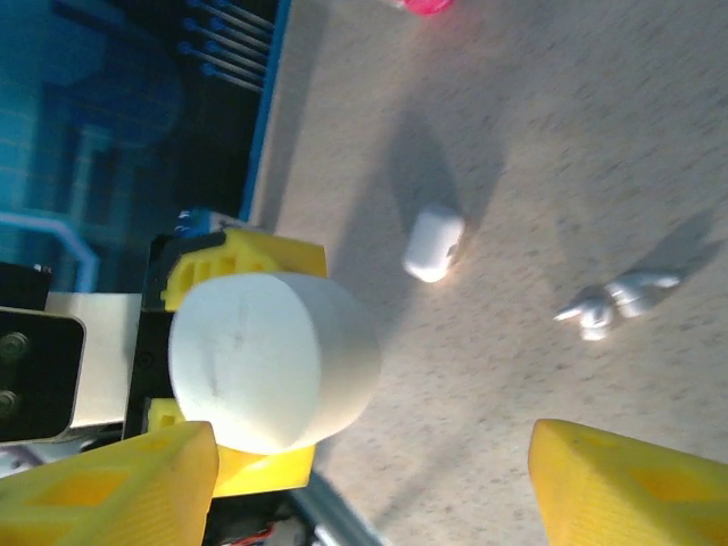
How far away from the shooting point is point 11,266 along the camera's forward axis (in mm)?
149

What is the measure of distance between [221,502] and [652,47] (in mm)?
539

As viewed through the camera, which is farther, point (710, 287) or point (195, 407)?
point (710, 287)

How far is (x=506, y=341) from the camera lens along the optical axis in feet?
0.988

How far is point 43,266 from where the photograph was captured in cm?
63.7

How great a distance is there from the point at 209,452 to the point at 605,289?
236 millimetres

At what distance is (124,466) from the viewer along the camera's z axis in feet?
0.229

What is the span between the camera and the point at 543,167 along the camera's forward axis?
0.296 metres

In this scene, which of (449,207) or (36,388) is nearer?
(36,388)

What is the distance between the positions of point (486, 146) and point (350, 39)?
0.289 metres

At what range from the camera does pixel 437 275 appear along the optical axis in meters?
0.347

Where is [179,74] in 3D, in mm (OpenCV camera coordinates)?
(-295, -322, 699)

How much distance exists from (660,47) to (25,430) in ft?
1.119

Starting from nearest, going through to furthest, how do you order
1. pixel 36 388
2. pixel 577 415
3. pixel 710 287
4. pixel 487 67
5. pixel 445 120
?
pixel 36 388 → pixel 710 287 → pixel 577 415 → pixel 487 67 → pixel 445 120

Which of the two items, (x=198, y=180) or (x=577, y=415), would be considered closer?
(x=577, y=415)

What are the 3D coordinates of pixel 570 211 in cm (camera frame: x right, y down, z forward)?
(12.8, -4.2, 27.6)

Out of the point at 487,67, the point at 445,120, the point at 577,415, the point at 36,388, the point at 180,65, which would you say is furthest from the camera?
the point at 180,65

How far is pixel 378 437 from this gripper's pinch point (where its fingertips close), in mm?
320

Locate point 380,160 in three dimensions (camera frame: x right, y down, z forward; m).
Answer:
(0.015, -0.117, 0.448)

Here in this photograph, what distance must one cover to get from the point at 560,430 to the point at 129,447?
0.254 feet

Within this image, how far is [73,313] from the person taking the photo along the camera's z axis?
16.4 cm

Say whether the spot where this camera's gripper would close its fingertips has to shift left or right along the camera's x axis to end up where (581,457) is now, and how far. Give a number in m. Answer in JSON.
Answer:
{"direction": "right", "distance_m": 0.034}

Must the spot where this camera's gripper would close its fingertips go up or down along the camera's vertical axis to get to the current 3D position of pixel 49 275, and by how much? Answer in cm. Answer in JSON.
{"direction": "up", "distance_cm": 3.5}

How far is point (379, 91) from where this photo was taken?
0.466 metres

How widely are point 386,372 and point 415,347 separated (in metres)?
0.043

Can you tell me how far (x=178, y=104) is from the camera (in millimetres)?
704

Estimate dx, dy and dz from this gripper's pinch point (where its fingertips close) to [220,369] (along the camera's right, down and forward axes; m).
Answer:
(-0.034, -0.014, 0.007)
